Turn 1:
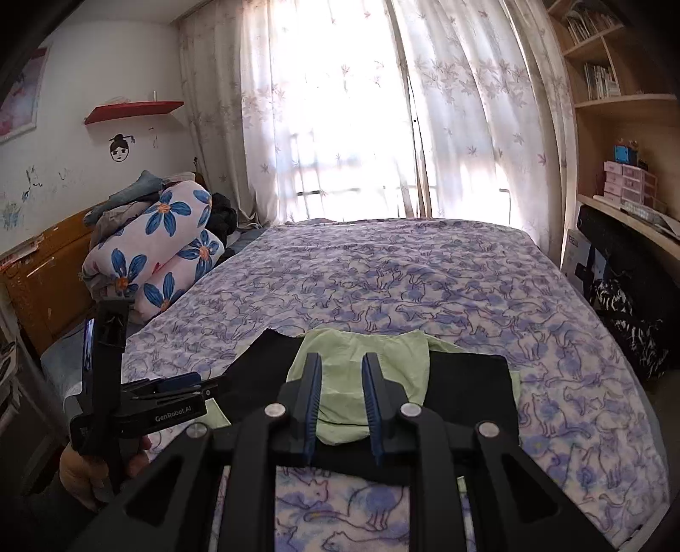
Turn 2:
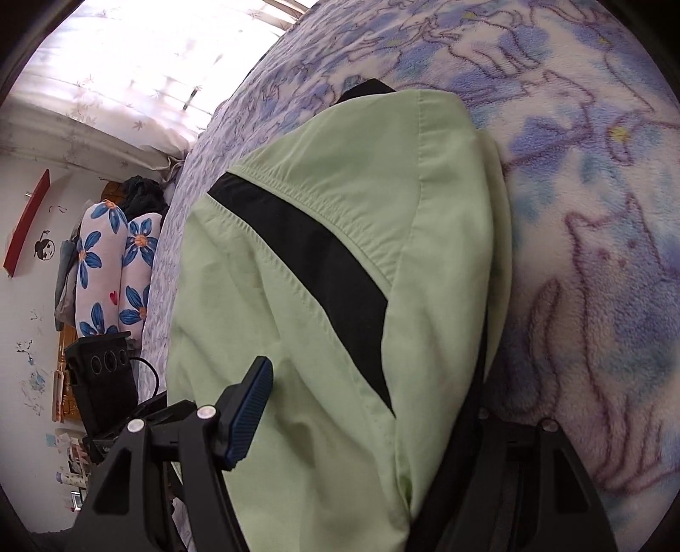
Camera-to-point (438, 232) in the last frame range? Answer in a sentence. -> The z-distance from the camera to point (438, 232) in the last frame is 77 mm.
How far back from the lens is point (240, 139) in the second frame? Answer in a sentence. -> Point (240, 139) in the second frame has a depth from the camera of 384 mm.
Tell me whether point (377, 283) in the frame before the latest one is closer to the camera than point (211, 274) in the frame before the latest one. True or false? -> true
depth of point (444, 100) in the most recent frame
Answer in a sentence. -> Relative to the camera, point (444, 100) in the most recent frame sits at a depth of 80 mm.
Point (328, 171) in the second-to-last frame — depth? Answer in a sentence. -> Point (328, 171) in the second-to-last frame appears at a camera distance of 1432 mm.
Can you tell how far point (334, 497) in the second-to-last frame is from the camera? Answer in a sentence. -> Looking through the camera, point (334, 497) in the second-to-last frame is about 280 mm away.
